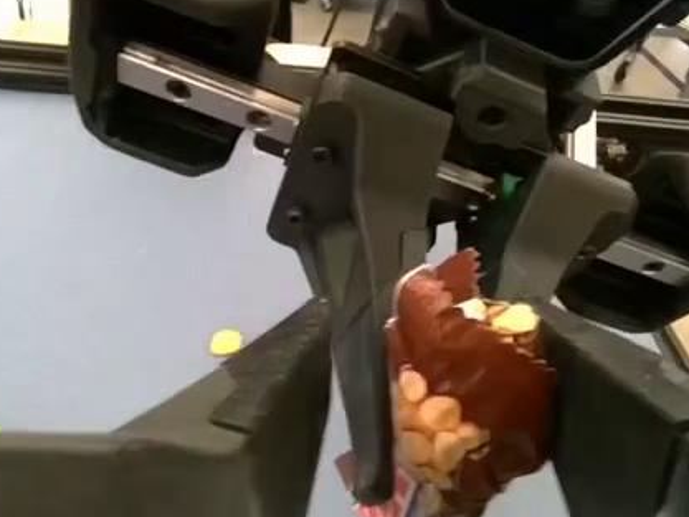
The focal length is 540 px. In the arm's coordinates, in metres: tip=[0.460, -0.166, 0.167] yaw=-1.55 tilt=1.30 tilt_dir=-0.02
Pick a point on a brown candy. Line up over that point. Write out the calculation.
Brown candy: at (463, 385)
Going straight down, the gripper lands at: (425, 331)
Offset right in the image ≈ 0.003 m
Offset up in the image ≈ -0.021 m
Image right, in the arm's axes = (cos(yaw), sin(yaw)) = (cos(-1.55), sin(-1.55)) = (0.021, -1.000)
Image up, in the arm's axes = (-sin(yaw), cos(yaw)) = (1.000, 0.021)
Move = offset right * image right + offset up * image up = 0.003 * (0.021, -1.000) + (-0.021) * (1.000, 0.021) = (-0.021, -0.003) m
New position = tip + move = (0.460, -0.166) + (-0.021, -0.003) = (0.439, -0.169) m
Length of the move = sqrt((-0.021)^2 + (-0.003)^2) = 0.021 m
Lined up to begin with (within 0.02 m)? 0.021 >= 0.02, so no
